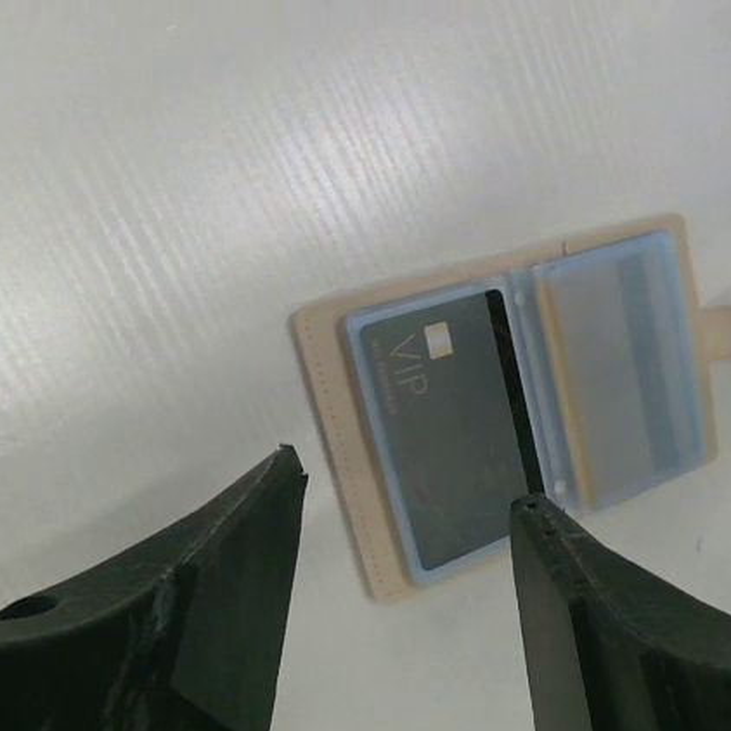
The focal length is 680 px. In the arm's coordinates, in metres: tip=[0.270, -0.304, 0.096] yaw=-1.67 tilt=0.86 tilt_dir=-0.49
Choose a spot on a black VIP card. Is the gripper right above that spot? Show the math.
Black VIP card: pixel (447, 385)
Where the gripper would land: (317, 460)
Offset right in the image ≈ 0.044 m
Offset up in the image ≈ 0.023 m
Image right, in the arm's axes = (cos(yaw), sin(yaw)) = (cos(-1.67), sin(-1.67)) = (-0.099, -0.995)
Image up, in the arm's axes = (-sin(yaw), cos(yaw)) = (0.995, -0.099)
Move = offset right × image right + offset up × image up = 0.044 × (-0.099, -0.995) + 0.023 × (0.995, -0.099) = (0.019, -0.046) m
Goal = tip + move = (0.270, -0.304) + (0.019, -0.046) = (0.289, -0.350) m
Length of the move = √(0.019² + (-0.046)²) = 0.050 m
Lined up (within 0.02 m)? 0.050 ≥ 0.02, so no
